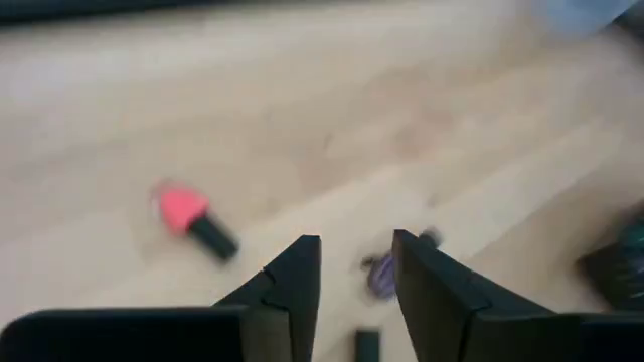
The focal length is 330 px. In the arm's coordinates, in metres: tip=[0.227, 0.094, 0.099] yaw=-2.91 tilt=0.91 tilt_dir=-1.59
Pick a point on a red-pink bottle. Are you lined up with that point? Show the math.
Red-pink bottle: at (191, 217)
Going straight down, the gripper lands at: (285, 301)
Error right in the image: about -0.064 m
Error up in the image: about 0.044 m
Image right, in the arm's axes = (cos(yaw), sin(yaw)) = (cos(-2.91), sin(-2.91)) = (-0.973, -0.230)
Image up, in the arm's axes = (-sin(yaw), cos(yaw)) = (0.230, -0.973)
Move = error right * image right + error up * image up = -0.064 * (-0.973, -0.230) + 0.044 * (0.230, -0.973) = (0.072, -0.028) m
New position = tip + move = (0.227, 0.094) + (0.072, -0.028) = (0.299, 0.066) m
Length of the move = sqrt(0.072^2 + (-0.028)^2) = 0.077 m
Lined up (within 0.02 m)? 0.077 >= 0.02, so no
